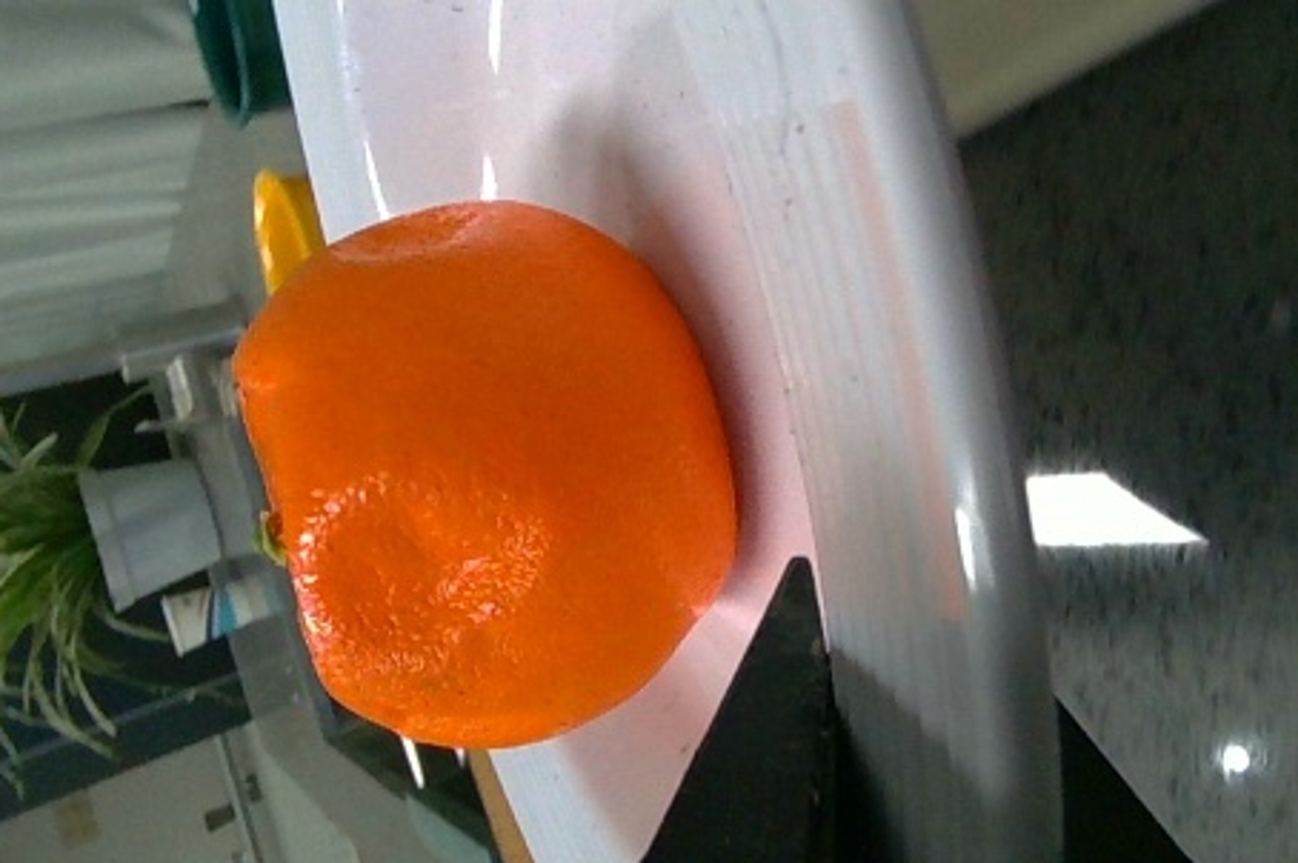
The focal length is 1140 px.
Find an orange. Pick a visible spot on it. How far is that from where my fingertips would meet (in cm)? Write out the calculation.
Where the fingertips would meet: pixel (833, 589), depth ≈ 10.0 cm
Orange: pixel (478, 407), depth ≈ 13.5 cm
Ahead = object depth − fingertip depth = 13.5 − 10.0 = 3.5 cm
Right of the fingertips ≈ -3.9 cm
Down from the fingertips ≈ -1.4 cm
Total distance = √(ahead² + right² + down²) = √(3.5² + (-3.9)² + (-1.4)²) = 5.4 cm
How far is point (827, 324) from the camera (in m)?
0.069
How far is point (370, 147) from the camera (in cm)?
21.5
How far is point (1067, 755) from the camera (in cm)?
7.5
